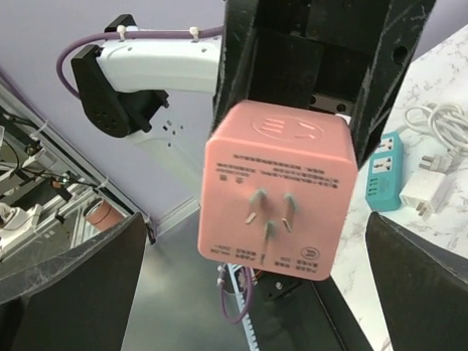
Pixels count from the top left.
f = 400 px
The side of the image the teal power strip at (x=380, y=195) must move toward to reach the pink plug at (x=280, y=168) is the left.
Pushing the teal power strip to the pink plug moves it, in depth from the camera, closer
